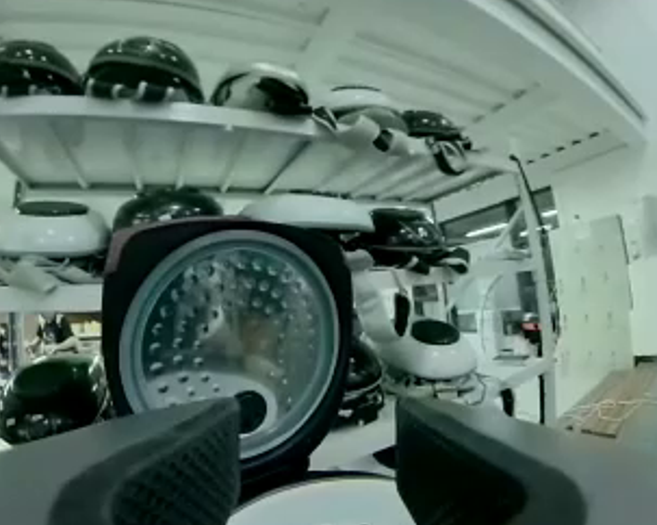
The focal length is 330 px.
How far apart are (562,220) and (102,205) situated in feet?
16.189

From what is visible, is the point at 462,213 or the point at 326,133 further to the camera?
the point at 462,213

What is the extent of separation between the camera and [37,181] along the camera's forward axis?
92.2cm

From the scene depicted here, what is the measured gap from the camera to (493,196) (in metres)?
4.756

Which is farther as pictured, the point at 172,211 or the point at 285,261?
the point at 172,211

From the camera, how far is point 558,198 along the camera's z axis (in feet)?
13.076

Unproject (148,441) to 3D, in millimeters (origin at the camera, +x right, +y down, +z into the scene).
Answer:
(-47, 49, 76)

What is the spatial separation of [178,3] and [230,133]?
118.5 centimetres

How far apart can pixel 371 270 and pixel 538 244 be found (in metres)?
0.896

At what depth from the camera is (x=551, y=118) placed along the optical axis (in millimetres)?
2888

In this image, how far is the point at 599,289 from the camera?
3.362 meters

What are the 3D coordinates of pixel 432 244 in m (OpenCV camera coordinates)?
(0.314, -0.054, 0.968)

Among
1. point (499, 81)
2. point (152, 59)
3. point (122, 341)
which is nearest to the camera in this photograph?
point (122, 341)

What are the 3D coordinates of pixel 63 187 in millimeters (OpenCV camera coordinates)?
(-978, -265, 991)

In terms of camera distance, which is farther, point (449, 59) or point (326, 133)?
point (449, 59)

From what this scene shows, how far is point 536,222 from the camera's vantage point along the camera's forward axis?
1299mm

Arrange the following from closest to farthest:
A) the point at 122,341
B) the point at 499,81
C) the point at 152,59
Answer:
the point at 122,341 < the point at 152,59 < the point at 499,81

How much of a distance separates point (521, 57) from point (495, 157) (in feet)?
3.381

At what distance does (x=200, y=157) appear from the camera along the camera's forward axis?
0.958m

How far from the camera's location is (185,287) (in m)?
0.281

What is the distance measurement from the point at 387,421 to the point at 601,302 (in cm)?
396.6

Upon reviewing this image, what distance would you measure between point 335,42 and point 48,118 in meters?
1.529

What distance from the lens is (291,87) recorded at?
2.463 ft
